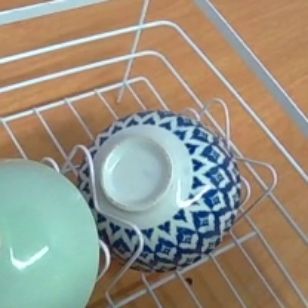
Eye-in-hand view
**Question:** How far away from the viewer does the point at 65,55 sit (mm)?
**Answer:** The camera is 542 mm from the point at 65,55.

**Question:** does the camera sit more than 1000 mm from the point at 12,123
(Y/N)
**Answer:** N

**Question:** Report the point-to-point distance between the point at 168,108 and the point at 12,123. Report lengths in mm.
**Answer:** Best guess: 141 mm.

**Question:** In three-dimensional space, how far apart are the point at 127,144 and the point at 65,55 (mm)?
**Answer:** Straight line: 201 mm.

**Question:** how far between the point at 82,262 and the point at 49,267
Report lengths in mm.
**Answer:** Around 23 mm, point to point.

